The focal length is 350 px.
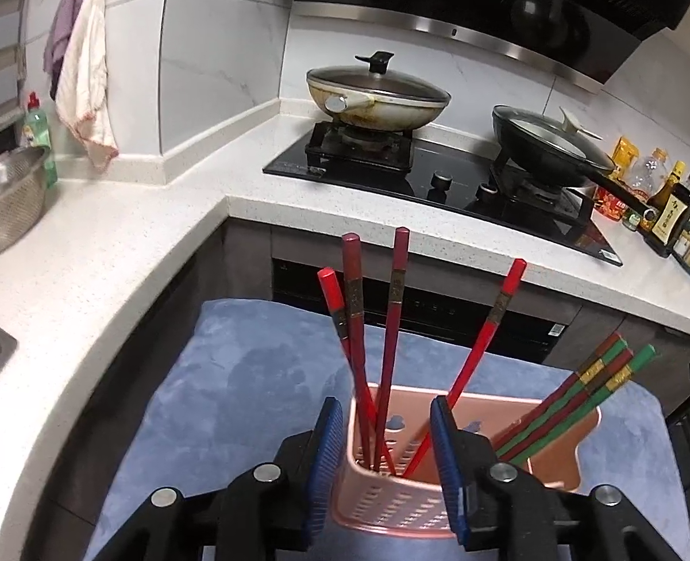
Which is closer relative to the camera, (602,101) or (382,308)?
(382,308)

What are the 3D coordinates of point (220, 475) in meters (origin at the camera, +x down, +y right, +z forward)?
(0.175, -0.120, 0.276)

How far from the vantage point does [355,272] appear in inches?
6.15

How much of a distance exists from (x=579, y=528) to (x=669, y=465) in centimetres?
50.7

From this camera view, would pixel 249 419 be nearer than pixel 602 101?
Yes

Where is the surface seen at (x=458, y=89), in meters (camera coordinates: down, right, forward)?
(-0.562, 0.308, 0.880)

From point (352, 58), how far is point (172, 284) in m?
0.821

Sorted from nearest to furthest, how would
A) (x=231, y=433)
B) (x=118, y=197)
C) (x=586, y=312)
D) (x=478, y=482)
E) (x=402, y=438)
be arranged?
(x=478, y=482)
(x=402, y=438)
(x=231, y=433)
(x=118, y=197)
(x=586, y=312)

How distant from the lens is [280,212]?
55.8cm

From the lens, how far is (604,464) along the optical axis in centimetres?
29.9

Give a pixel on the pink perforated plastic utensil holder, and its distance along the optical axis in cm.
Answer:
(384,507), 20.1 cm

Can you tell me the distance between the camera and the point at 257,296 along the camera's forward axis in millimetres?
702

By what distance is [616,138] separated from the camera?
31.92 inches

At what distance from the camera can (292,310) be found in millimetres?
453

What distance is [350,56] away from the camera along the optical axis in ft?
2.904

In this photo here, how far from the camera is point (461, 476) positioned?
0.071 m

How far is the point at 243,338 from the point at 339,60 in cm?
87.4

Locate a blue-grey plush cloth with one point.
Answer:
[246, 377]

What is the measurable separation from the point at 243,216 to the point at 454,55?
2.452 ft
